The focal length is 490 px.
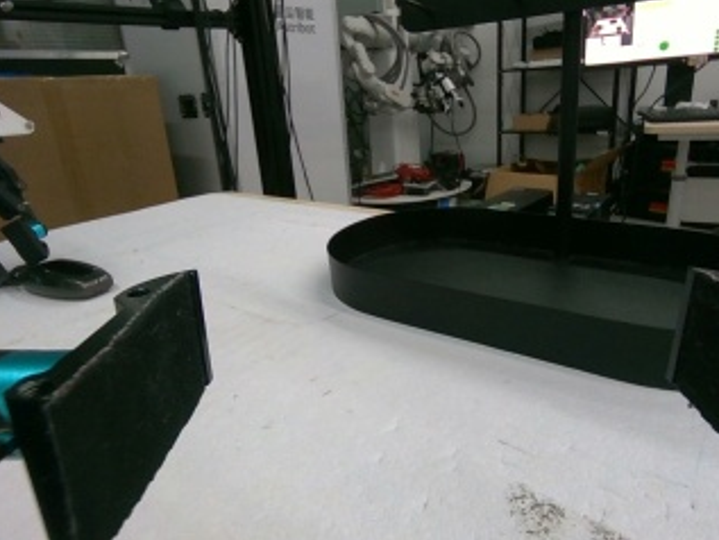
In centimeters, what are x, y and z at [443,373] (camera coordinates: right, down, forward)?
(4.1, 5.0, 23.7)

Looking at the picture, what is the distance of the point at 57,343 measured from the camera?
312mm

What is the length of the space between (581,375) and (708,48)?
1.649 m

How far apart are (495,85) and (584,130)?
83.3cm

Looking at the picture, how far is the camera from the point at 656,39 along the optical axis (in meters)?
1.452

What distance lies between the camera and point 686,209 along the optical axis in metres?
1.636

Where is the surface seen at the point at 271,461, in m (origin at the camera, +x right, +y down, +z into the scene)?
(-0.034, 0.074, 0.192)

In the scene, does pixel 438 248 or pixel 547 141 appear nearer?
pixel 438 248

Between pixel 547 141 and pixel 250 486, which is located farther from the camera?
pixel 547 141

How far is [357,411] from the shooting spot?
8.51 inches

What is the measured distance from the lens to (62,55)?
2.044 meters

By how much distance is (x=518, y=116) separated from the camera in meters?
3.324

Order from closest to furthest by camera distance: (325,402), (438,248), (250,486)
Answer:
(250,486), (325,402), (438,248)

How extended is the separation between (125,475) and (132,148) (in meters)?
2.286

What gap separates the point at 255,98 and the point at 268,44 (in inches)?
6.47

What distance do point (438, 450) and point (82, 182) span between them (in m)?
2.129

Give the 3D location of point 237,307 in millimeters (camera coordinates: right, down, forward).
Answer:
(-82, 25, 339)

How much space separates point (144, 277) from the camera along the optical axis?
41.5 centimetres

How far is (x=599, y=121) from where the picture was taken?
9.304 feet

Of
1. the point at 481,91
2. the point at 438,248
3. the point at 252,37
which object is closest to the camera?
the point at 438,248

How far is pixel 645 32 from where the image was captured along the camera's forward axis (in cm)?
146.0

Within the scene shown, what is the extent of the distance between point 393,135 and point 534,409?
11.175 feet

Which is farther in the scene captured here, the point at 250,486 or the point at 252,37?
the point at 252,37
